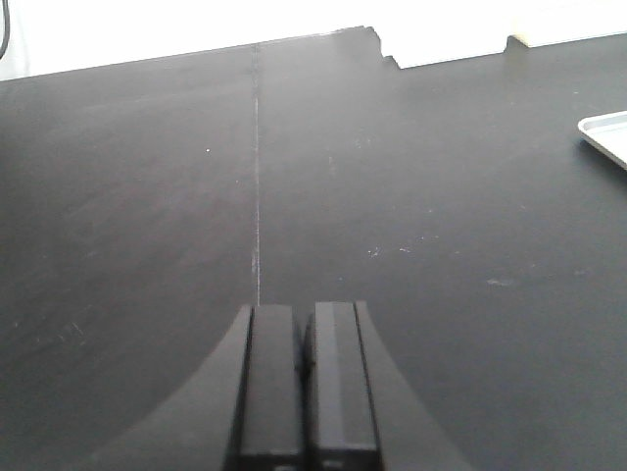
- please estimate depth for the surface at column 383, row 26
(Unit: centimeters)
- About 59.2 centimeters
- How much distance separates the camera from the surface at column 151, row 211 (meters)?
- About 0.409 meters
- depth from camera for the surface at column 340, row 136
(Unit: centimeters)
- About 47.4 centimeters
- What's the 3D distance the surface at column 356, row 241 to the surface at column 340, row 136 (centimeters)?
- About 16.2 centimeters
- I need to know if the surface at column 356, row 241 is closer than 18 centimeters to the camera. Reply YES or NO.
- NO
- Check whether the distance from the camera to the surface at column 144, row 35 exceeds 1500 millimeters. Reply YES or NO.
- NO
